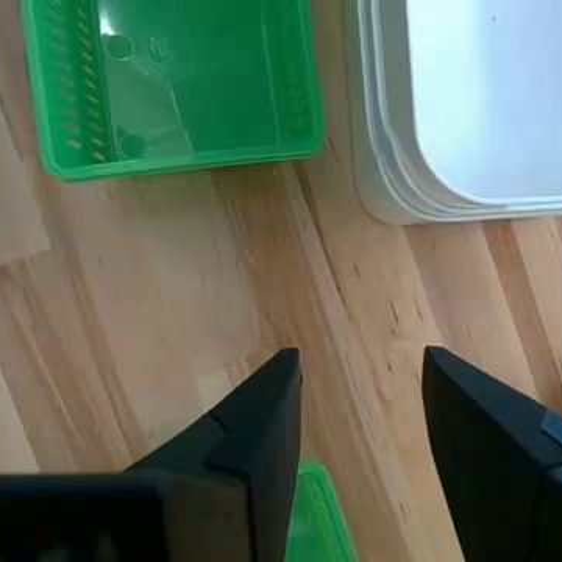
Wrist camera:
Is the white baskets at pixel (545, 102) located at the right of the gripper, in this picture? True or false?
true

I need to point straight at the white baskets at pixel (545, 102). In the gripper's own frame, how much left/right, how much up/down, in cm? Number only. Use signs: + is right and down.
(11.6, -5.1)

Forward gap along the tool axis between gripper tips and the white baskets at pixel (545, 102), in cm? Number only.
20.4

